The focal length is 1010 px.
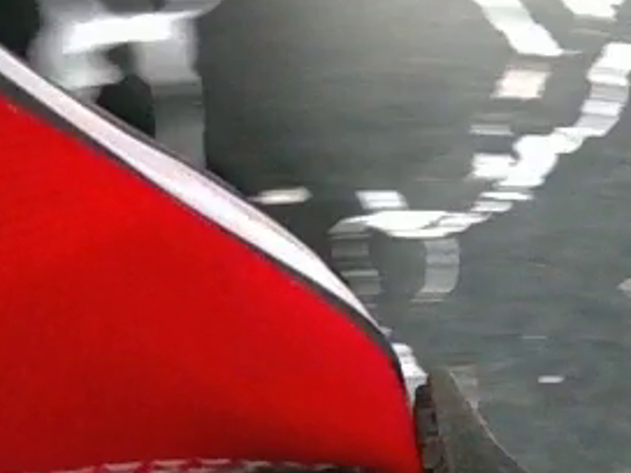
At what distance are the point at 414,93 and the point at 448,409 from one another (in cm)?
4.6

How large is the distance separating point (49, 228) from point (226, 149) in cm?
3.8

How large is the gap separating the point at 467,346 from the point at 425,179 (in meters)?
0.039

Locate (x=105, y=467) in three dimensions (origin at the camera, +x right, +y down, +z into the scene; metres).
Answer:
(-0.022, 0.025, 0.111)

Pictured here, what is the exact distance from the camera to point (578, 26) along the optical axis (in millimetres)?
137

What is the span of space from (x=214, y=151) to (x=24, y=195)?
3.8cm

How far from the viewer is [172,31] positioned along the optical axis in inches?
5.03

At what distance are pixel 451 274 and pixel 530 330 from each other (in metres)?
0.023

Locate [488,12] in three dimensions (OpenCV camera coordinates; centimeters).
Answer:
(2.3, -3.0, 13.3)

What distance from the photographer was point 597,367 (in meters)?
0.186

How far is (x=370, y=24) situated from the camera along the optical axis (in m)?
0.131

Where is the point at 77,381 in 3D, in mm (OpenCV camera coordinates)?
(-25, 15, 109)

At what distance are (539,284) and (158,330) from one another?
0.264 feet

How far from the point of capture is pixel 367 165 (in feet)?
0.479

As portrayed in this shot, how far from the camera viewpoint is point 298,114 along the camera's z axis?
0.139m

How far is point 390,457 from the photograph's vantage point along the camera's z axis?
0.106 meters

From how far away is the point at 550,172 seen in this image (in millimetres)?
153

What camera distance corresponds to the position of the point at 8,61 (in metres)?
0.117
